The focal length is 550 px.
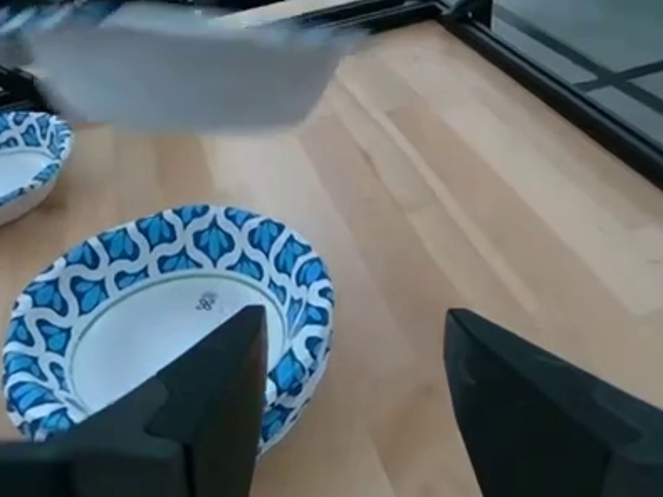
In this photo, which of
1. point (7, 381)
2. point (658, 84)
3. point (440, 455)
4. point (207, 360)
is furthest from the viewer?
point (658, 84)

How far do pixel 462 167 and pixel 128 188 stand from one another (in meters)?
0.317

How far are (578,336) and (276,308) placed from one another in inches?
7.67

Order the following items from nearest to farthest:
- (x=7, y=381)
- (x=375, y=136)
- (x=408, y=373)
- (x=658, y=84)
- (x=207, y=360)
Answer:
(x=207, y=360) < (x=7, y=381) < (x=408, y=373) < (x=375, y=136) < (x=658, y=84)

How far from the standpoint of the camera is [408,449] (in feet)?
1.025

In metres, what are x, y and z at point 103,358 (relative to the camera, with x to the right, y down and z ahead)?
(-0.142, 0.068, 0.330)

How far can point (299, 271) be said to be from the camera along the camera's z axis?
12.88 inches

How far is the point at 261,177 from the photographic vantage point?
1.691 ft

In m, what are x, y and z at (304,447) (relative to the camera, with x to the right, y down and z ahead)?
(-0.016, 0.116, 0.318)

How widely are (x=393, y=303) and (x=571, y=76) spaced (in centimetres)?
222.2

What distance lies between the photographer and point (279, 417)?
269 millimetres

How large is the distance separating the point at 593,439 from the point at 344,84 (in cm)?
60.6

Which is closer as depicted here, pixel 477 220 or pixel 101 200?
pixel 477 220

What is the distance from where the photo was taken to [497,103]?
1.871 feet

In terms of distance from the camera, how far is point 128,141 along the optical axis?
58.9 cm

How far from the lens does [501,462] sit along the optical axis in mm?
84

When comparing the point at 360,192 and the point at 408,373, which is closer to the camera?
the point at 408,373

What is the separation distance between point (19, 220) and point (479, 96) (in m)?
0.478

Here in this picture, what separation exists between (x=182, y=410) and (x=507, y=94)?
581mm

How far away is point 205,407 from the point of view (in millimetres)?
66

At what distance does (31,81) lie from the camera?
626 millimetres

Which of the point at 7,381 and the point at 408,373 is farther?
the point at 408,373

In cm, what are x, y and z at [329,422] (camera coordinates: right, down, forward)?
(-0.1, 10.5, 32.8)
